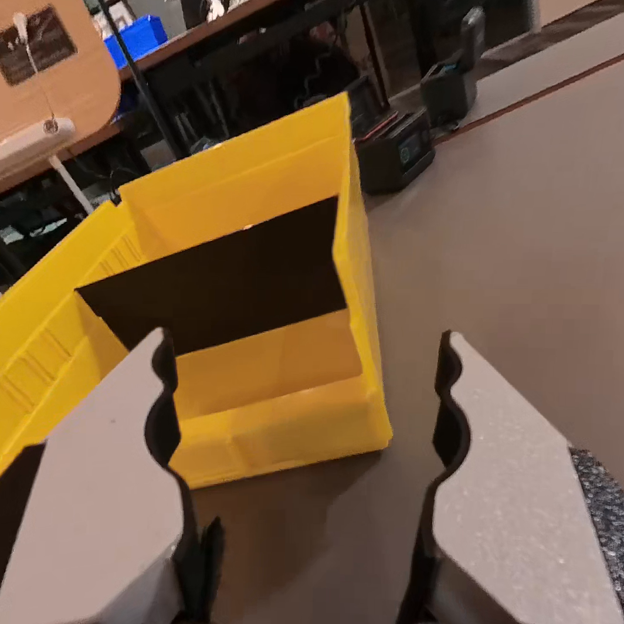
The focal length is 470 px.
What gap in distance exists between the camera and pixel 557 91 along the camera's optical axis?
535 mm

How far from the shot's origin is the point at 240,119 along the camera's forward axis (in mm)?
2043

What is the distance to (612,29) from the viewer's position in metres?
0.638

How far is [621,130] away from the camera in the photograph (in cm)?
39.9

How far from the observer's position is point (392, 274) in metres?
0.348

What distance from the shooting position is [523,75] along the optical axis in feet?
2.065

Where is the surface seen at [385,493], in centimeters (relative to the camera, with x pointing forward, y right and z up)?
(19.3, 3.1, -8.0)

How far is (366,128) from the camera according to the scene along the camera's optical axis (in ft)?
1.637

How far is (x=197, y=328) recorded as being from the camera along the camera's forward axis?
1.117 ft

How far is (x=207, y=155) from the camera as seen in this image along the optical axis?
41.5cm
